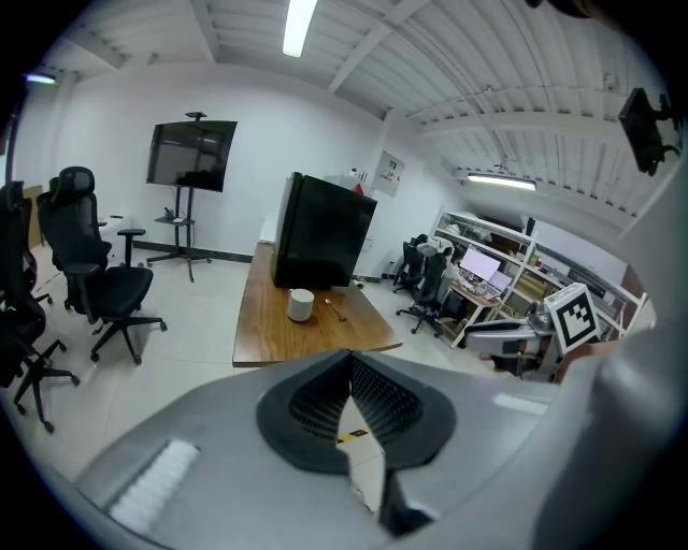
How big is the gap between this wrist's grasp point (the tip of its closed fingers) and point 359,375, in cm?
2.0

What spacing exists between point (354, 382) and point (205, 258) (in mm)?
2595

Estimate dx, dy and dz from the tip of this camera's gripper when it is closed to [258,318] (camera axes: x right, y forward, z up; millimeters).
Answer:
(-299, 382, -100)

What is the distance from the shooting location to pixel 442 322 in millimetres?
2034

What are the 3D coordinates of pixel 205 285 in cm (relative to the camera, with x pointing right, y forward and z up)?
(-155.6, 147.2, -14.0)

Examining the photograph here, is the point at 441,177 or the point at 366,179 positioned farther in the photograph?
the point at 441,177

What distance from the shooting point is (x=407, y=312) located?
2.23 meters

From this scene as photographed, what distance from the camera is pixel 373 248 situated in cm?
270.7

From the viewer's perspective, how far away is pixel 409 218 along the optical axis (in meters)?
2.79

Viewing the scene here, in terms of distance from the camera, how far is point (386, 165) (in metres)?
2.13

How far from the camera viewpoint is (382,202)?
7.811 ft

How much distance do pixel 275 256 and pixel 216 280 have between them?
1.52 metres

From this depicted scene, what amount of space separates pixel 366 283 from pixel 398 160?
2113 mm

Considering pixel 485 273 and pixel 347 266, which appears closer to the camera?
pixel 347 266

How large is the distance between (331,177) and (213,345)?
2110mm

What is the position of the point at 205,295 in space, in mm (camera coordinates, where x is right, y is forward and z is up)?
(-1430, 1347, -239)

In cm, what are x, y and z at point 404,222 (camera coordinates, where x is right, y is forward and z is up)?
(106.0, 278.0, 90.4)

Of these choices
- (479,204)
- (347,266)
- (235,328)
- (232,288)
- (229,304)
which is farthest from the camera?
(479,204)

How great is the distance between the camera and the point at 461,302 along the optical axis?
5.413 ft

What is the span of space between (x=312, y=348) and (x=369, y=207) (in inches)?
23.93

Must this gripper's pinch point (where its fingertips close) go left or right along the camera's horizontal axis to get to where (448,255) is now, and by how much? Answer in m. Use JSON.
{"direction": "right", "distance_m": 1.142}

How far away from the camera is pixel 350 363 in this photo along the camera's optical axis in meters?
0.10

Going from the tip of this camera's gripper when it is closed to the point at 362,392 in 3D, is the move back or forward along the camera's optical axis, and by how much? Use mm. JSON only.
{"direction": "back", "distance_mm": 17}

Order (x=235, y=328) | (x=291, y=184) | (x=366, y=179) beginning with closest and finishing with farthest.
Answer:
1. (x=291, y=184)
2. (x=235, y=328)
3. (x=366, y=179)

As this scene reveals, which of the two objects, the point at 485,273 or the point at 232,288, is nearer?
the point at 232,288

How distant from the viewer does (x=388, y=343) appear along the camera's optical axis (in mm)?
588

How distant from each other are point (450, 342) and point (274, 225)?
2.72 metres
